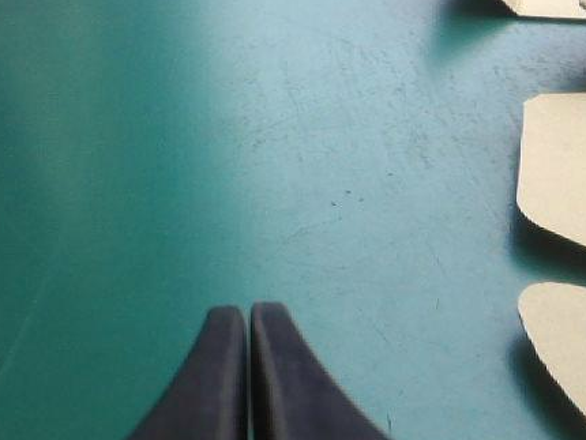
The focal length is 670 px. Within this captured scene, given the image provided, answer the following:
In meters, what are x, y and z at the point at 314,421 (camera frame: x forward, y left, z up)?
(0.081, -0.002, -0.023)

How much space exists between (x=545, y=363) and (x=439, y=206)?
0.108 m

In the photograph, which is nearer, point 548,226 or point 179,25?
point 548,226

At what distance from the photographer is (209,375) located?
0.092 meters

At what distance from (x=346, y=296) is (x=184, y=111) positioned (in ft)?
0.668

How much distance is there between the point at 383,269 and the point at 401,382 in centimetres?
6.6

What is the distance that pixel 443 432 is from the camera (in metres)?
0.289

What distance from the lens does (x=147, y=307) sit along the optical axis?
0.346 meters

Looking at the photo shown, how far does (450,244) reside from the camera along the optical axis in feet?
1.192

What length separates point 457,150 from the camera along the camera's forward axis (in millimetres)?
418

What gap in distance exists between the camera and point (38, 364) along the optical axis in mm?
326

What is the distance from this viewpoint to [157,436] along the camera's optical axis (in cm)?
7.8

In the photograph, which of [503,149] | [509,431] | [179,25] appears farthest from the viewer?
[179,25]

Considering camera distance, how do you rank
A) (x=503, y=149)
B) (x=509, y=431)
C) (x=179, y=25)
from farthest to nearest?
(x=179, y=25) → (x=503, y=149) → (x=509, y=431)

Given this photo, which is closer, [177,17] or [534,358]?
[534,358]

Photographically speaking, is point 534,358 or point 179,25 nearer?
point 534,358

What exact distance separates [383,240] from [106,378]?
0.519ft

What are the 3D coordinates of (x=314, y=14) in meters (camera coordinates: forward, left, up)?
(0.562, -0.018, 0.174)

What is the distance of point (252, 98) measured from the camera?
476 millimetres

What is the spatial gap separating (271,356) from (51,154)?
1.282ft

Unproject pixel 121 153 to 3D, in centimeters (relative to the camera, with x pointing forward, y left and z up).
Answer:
(44.2, 11.4, 4.5)

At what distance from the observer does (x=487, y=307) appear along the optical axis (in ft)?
1.092

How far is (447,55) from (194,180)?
8.44 inches
